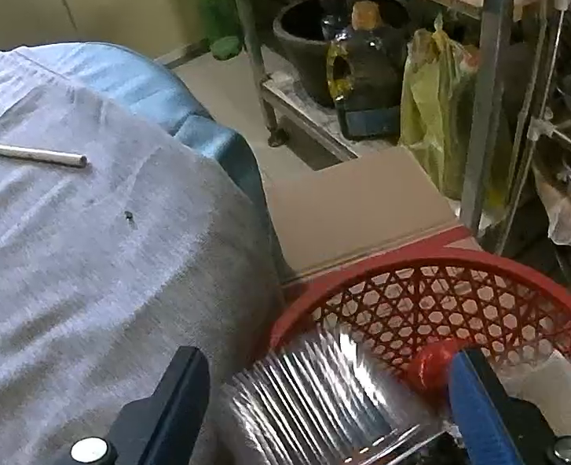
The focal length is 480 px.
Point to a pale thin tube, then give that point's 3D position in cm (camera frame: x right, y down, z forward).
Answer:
(26,153), at (-23.1, -6.9, 38.1)

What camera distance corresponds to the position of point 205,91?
1.49 m

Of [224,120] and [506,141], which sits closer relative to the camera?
[506,141]

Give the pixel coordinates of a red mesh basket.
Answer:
[484,298]

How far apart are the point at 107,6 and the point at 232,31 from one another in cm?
44.3

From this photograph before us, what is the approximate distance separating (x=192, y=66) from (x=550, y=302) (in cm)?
156.3

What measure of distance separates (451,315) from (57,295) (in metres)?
0.28

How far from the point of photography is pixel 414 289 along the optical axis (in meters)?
0.33

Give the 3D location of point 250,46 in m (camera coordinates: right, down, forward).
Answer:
(-0.085, -0.430, 1.062)

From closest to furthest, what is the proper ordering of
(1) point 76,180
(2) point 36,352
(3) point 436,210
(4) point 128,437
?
(4) point 128,437 < (2) point 36,352 < (1) point 76,180 < (3) point 436,210

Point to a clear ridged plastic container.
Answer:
(312, 424)

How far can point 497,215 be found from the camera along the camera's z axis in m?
0.70

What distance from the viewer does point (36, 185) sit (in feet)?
1.17

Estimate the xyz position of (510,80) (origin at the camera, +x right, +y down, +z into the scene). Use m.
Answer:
(0.274, -0.188, 0.526)

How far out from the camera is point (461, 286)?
322 millimetres

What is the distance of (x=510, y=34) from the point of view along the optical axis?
0.47 m

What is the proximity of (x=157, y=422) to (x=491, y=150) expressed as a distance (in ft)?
1.94

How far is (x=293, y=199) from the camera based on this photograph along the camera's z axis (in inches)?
21.17

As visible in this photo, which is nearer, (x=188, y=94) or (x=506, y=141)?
(x=188, y=94)

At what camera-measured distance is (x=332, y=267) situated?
0.48m
